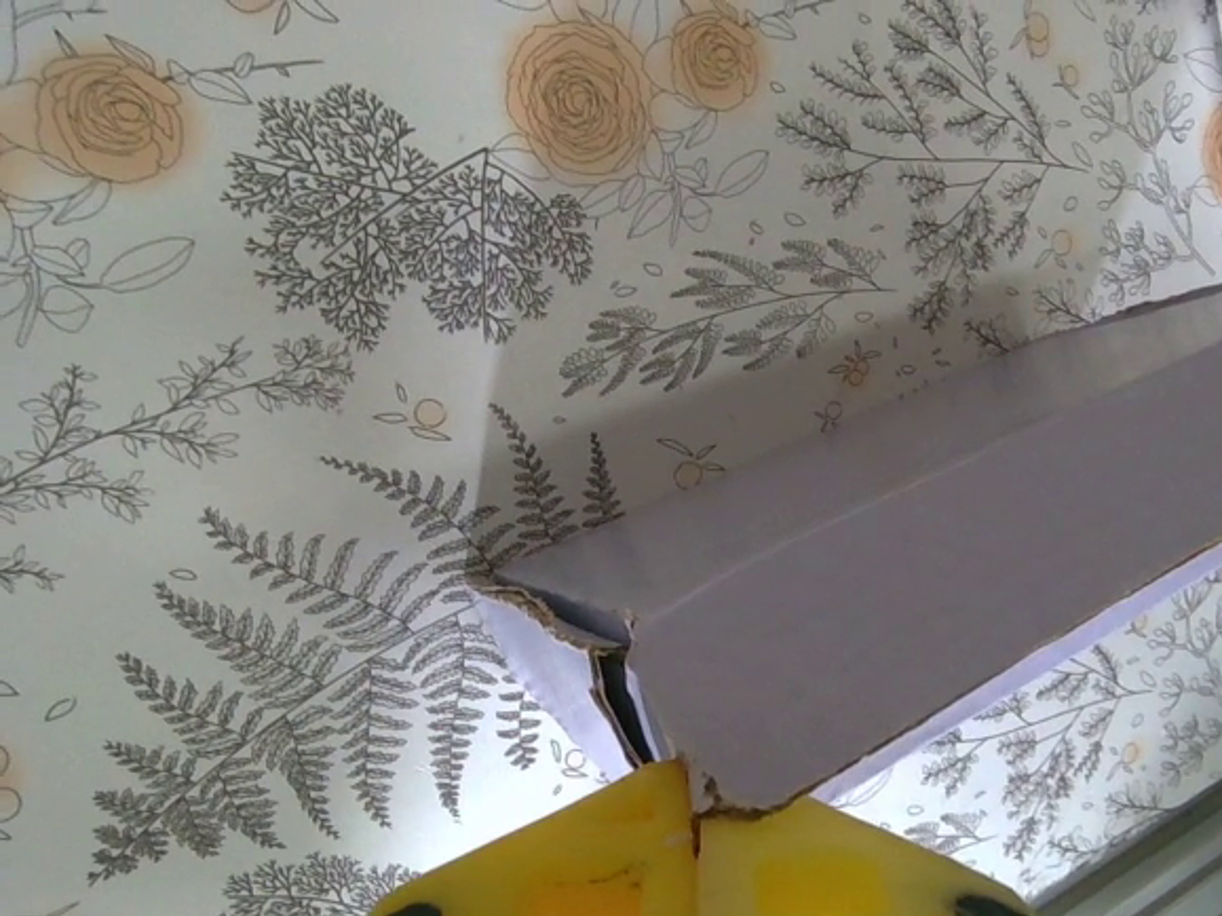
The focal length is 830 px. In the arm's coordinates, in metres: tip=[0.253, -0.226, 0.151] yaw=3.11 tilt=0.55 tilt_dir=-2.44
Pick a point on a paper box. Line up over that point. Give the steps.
Paper box: at (794, 621)
Going straight down, the gripper lands at: (482, 599)
Error right in the picture ≈ 0.015 m
Error up in the picture ≈ 0.019 m, after correcting for the viewing angle (in raw pixels, the point is below the landing spot)
Picture right, in the arm's axes = (cos(yaw), sin(yaw)) = (cos(3.11), sin(3.11)) = (-1.000, 0.032)
Picture up, in the arm's axes = (-sin(yaw), cos(yaw)) = (-0.032, -1.000)
Move = error right × picture right + error up × picture up = 0.015 × (-1.000, 0.032) + 0.019 × (-0.032, -1.000) = (-0.016, -0.019) m
Target = tip + move = (0.253, -0.226) + (-0.016, -0.019) = (0.237, -0.245) m
Length of the move = √((-0.016)² + (-0.019)²) = 0.025 m
Already lined up (within 0.02 m)? 0.025 ≥ 0.02, so no
